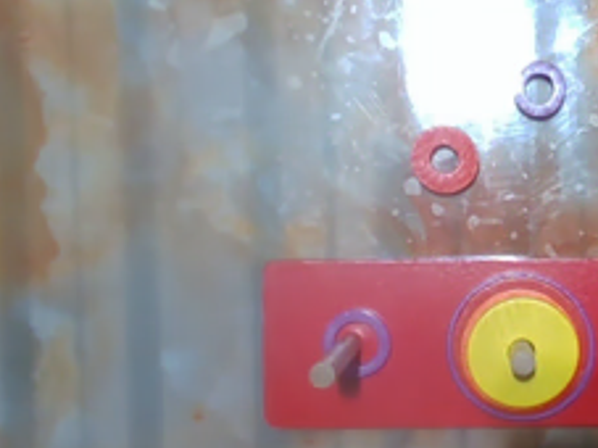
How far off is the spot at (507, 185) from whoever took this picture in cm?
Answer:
42.0 centimeters
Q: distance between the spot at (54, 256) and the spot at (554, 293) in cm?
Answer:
18.1 centimeters
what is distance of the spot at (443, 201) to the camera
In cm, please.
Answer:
42.4 centimeters
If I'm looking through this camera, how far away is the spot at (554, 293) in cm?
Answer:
39.7 centimeters
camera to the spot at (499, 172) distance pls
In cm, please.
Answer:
42.1 centimeters
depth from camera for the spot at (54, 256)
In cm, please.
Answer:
44.9 centimeters
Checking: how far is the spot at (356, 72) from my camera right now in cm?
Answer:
42.9 centimeters
